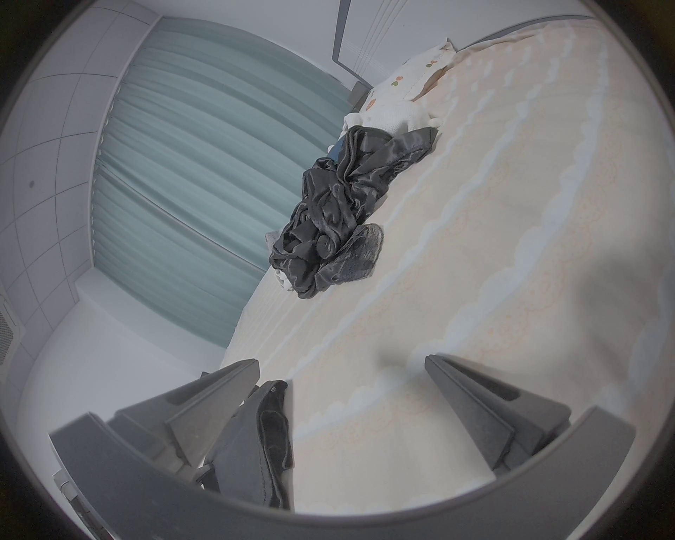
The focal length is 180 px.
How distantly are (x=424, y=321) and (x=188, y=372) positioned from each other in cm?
301.6

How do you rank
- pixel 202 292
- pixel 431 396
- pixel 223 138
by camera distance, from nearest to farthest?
pixel 431 396, pixel 223 138, pixel 202 292

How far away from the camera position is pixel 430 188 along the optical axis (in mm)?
162

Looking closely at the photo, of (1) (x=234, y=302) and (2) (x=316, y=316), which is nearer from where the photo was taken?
(2) (x=316, y=316)

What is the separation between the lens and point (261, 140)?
1.123 m

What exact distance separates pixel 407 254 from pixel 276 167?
4.712 ft

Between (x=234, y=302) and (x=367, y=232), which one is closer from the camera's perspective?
(x=367, y=232)

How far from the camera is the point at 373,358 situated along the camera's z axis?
4.75 inches

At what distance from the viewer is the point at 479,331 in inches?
2.85

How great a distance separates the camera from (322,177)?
0.928ft

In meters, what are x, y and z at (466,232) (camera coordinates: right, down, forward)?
(0.087, -0.025, 0.105)

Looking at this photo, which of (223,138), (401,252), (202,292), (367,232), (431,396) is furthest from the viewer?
(202,292)

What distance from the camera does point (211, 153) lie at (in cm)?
110.3

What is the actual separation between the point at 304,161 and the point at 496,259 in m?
1.461

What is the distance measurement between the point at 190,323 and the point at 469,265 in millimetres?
2875

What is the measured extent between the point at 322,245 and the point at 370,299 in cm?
11.4

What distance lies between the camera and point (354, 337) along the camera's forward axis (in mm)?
149

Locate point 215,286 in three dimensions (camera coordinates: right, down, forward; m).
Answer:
(-1.303, 0.172, 1.740)

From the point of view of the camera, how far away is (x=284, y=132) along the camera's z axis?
1.116 meters

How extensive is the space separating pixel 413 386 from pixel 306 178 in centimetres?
31.9

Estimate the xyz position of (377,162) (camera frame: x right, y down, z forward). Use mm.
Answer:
(59, -157, 240)

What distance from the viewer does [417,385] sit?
8.4cm
